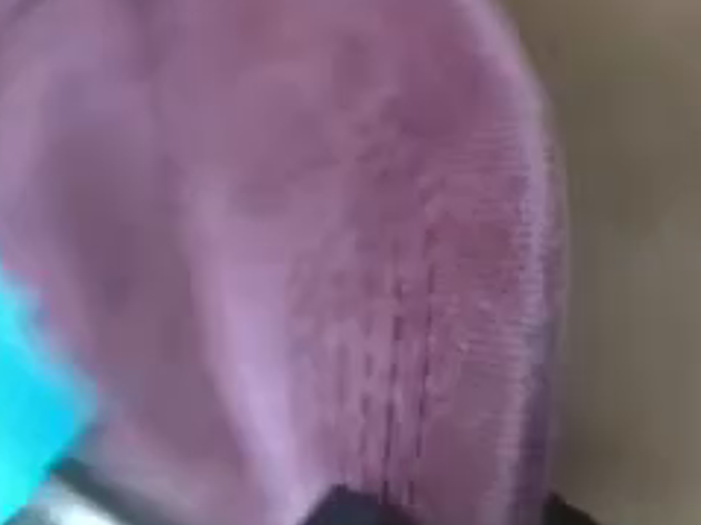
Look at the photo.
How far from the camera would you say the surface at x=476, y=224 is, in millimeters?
104
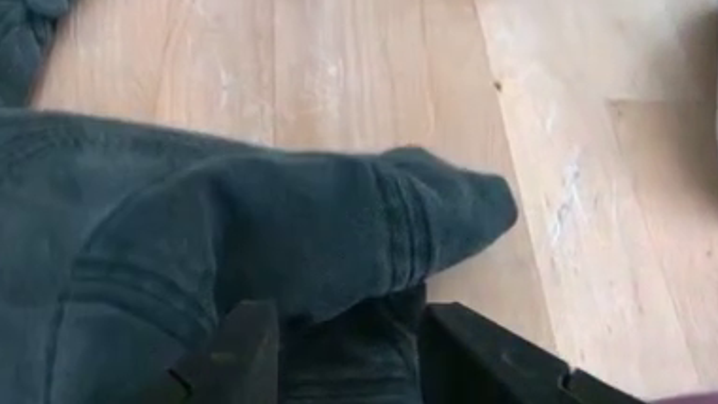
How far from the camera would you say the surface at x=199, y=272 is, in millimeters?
151
